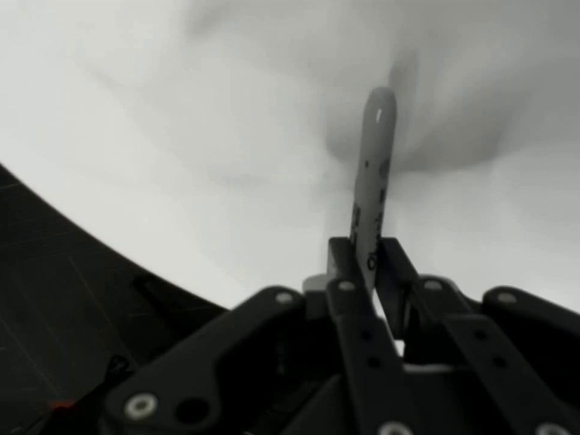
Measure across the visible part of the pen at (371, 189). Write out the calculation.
Physical span ≈ 1.1 cm
Edges: (354, 187), (386, 191)
Apparent span = √((386 - 354)² + (191 - 187)²) = 32 px
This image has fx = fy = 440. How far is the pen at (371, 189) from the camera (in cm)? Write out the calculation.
Depth = focal length · physical span / apparent span = 440 · 1.1 / 32 = 15.1 cm
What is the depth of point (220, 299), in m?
0.266
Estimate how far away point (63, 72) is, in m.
0.215
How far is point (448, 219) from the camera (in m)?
0.206
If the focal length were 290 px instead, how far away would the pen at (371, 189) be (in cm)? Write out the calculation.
Depth = focal length · physical span / apparent span = 290 · 1.1 / 32 = 10.0 cm
